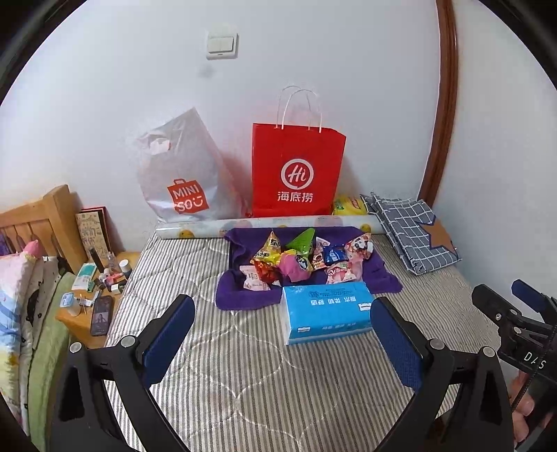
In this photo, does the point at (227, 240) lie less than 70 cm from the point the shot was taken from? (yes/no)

yes

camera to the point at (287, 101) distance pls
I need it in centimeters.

52.7 cm, roughly.

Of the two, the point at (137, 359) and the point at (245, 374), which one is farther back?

The point at (245, 374) is the more distant one.

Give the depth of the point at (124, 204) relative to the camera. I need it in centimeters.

Looks like 61.1 cm.

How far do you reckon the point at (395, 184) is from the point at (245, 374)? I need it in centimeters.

That's roughly 78.8 cm.

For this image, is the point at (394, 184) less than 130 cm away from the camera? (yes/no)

yes

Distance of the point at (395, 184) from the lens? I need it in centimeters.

It's roughly 72.7 cm from the lens.

